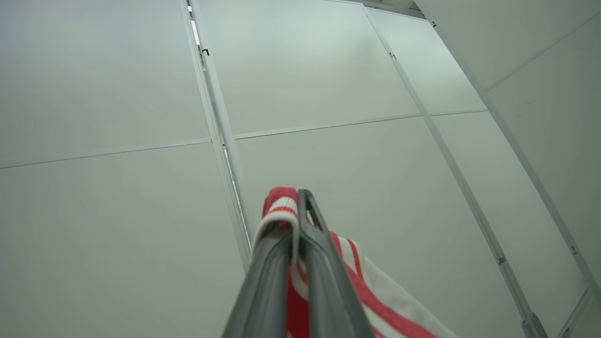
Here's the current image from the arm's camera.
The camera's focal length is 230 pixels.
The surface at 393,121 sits 107.8 centimetres from the camera.
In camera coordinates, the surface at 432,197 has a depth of 99.7 centimetres.
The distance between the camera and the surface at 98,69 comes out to 70.8 centimetres.
